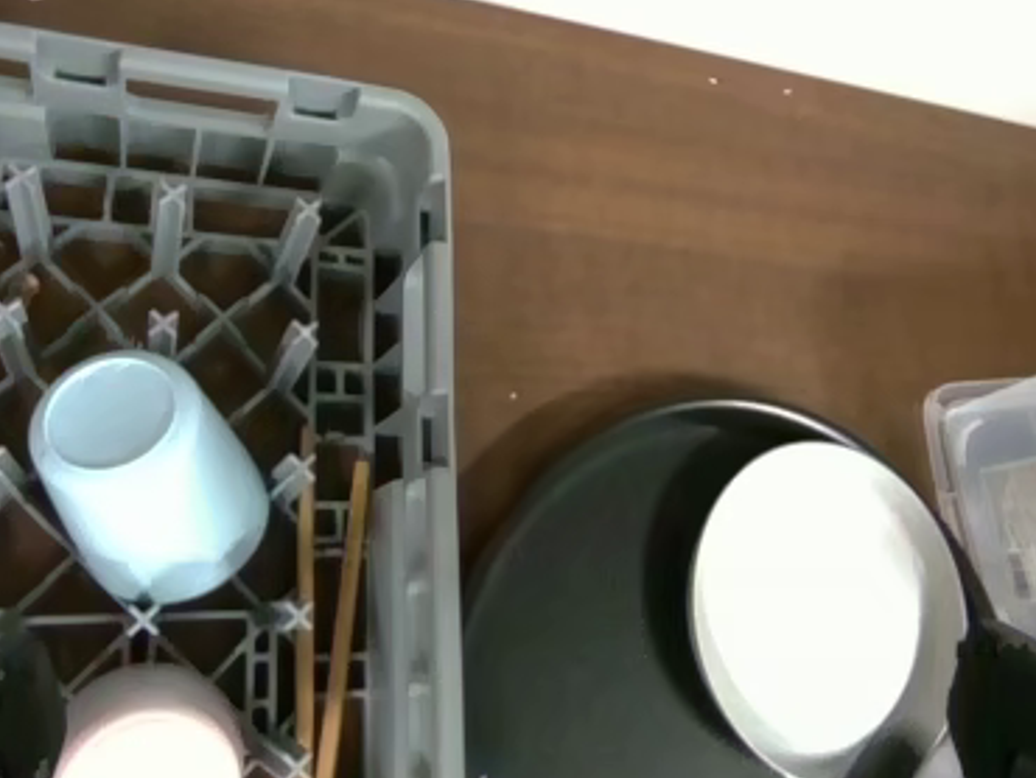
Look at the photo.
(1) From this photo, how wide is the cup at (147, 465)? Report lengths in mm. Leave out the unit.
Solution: 63
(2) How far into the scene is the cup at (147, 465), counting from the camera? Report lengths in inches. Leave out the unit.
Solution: 12
